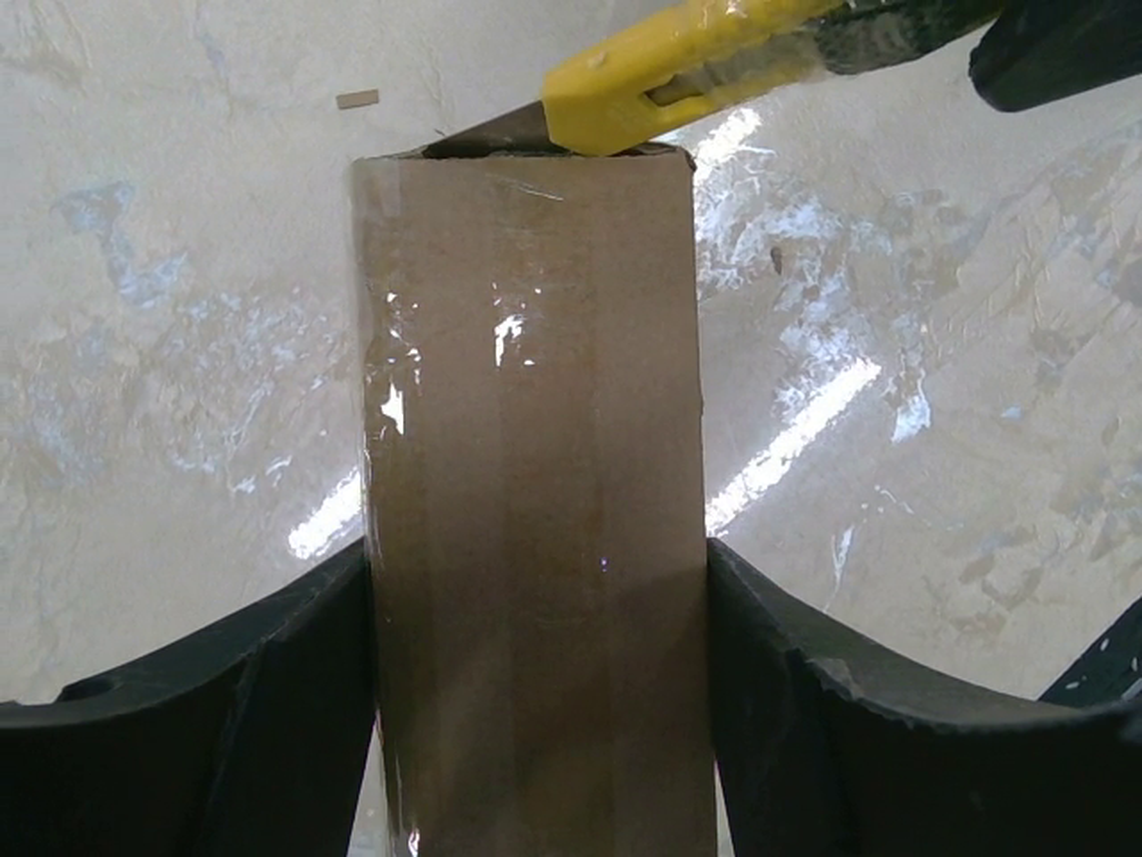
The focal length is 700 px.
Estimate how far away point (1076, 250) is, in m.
0.32
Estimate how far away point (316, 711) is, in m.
0.10
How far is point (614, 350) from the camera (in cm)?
12.2
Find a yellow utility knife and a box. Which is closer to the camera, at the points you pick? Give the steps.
Yellow utility knife: at (700, 58), depth ≈ 9.7 cm
Box: at (529, 307), depth ≈ 12.0 cm
Comparison: 9.7 < 12.0
Closer to the camera: yellow utility knife
